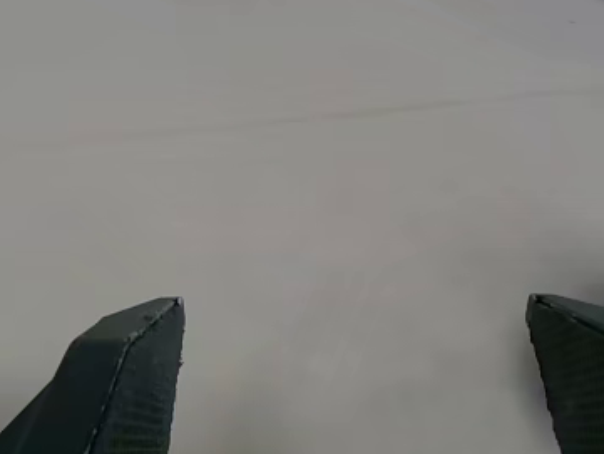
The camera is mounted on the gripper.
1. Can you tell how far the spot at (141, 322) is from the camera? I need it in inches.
Maybe 3.3 inches.
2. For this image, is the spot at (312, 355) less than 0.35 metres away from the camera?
Yes
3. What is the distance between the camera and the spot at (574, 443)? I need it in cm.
Its depth is about 8.7 centimetres.
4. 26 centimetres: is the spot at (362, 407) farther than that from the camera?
No
